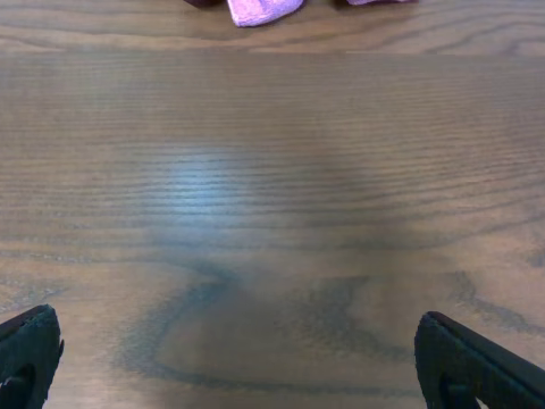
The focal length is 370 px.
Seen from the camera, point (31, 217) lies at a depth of 190 mm.
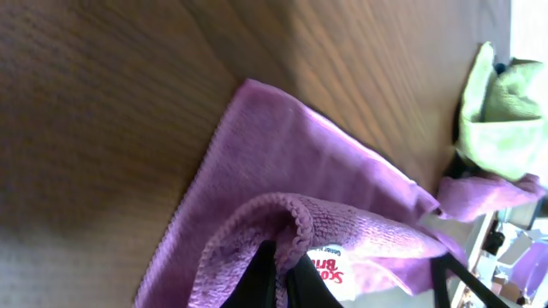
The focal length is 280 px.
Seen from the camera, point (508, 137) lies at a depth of 355 mm.
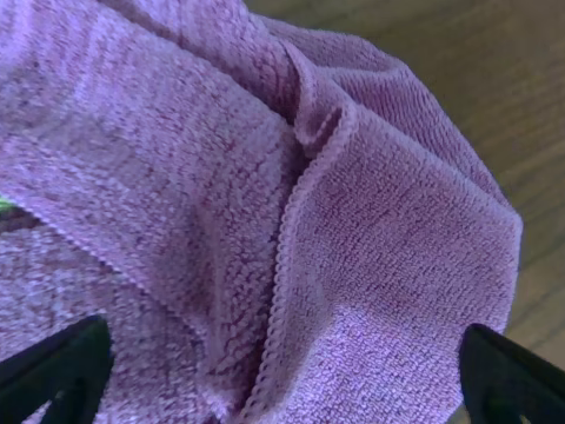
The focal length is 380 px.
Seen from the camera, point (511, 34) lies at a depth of 156 mm.
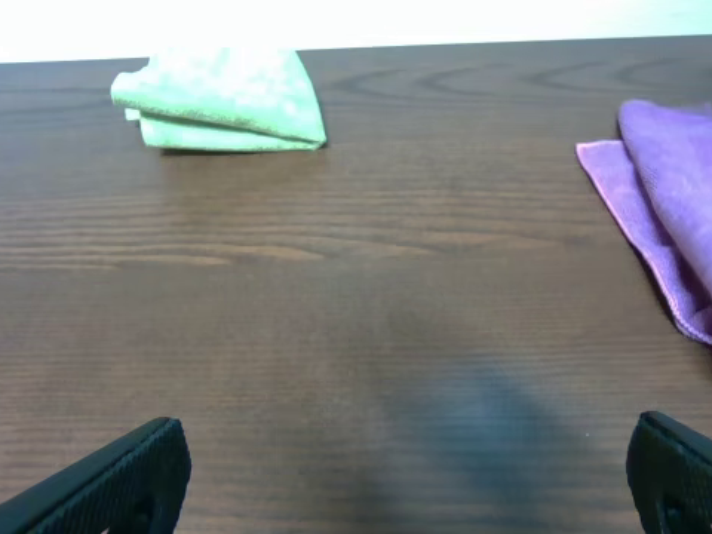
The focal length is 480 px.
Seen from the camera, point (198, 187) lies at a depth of 394 mm.
